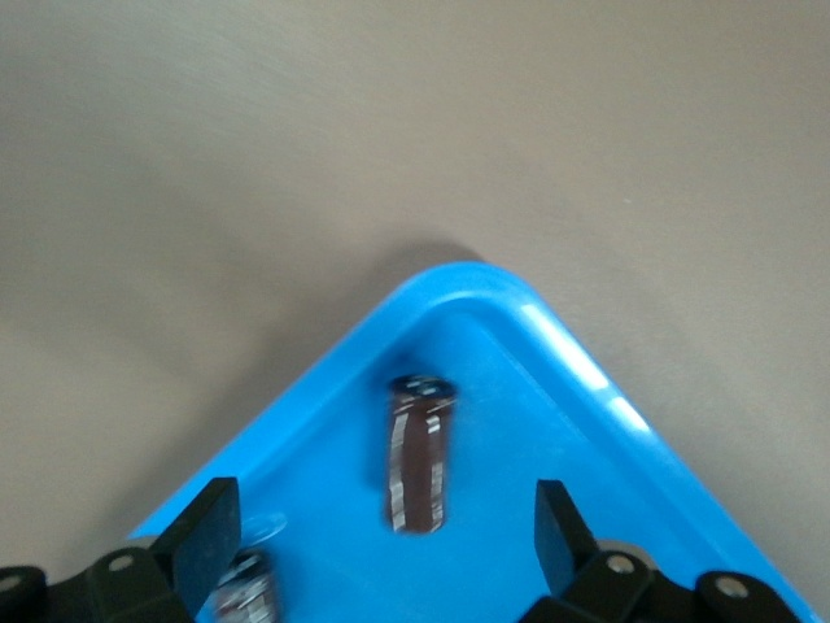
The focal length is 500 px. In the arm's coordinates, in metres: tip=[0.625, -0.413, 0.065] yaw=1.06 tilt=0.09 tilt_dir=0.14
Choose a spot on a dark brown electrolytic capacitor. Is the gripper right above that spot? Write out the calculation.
Dark brown electrolytic capacitor: pixel (418, 454)
Spot straight below the gripper: (388, 462)
Gap right in the image ≈ 0.013 m
Gap up in the image ≈ 0.004 m
Image right, in the arm's axes = (cos(yaw), sin(yaw)) = (cos(1.06), sin(1.06)) = (0.489, 0.872)
Image up, in the arm's axes = (-sin(yaw), cos(yaw)) = (-0.872, 0.489)
Move = gap right × image right + gap up × image up = 0.013 × (0.489, 0.872) + 0.004 × (-0.872, 0.489) = (0.003, 0.013) m
New position = tip + move = (0.625, -0.413) + (0.003, 0.013) = (0.628, -0.400) m
Distance to move = √(0.003² + 0.013²) = 0.013 m
Lined up (within 0.02 m)? 0.013 < 0.02, so yes
